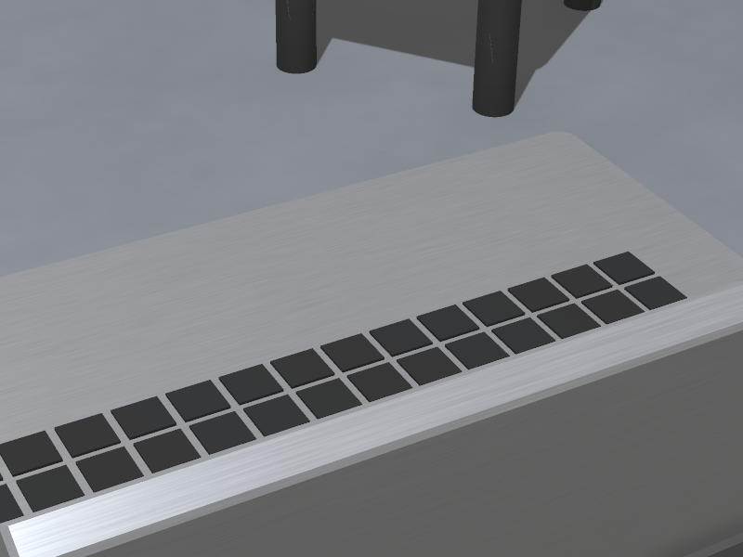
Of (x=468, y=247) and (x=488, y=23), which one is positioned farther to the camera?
(x=488, y=23)

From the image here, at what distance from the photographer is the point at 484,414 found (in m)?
0.239

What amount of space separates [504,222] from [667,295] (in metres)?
0.075

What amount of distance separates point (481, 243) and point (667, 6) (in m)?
0.273

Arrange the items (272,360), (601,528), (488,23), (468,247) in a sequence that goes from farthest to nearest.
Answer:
(488,23)
(468,247)
(272,360)
(601,528)

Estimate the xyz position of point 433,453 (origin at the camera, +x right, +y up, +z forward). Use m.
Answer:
(0.009, -0.026, 0.245)

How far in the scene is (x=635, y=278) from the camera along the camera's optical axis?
59.1 cm

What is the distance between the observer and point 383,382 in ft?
1.756

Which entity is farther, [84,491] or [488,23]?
[488,23]

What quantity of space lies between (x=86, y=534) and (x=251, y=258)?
0.387 meters

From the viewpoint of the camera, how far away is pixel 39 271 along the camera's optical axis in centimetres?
58.9

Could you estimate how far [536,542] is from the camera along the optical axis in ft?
1.148

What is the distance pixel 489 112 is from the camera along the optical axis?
722mm

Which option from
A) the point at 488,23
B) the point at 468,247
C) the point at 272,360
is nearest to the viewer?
the point at 272,360

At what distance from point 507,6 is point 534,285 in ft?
0.528

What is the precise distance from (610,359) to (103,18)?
1.958ft

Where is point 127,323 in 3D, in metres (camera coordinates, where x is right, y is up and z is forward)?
(-0.085, -0.016, 0.563)

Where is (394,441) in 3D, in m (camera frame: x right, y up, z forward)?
(0.003, -0.023, 0.233)

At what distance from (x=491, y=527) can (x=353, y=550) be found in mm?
43

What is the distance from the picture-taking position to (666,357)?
0.835 feet

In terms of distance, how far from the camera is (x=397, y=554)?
0.979 ft

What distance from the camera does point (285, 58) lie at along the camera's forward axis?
29.64 inches
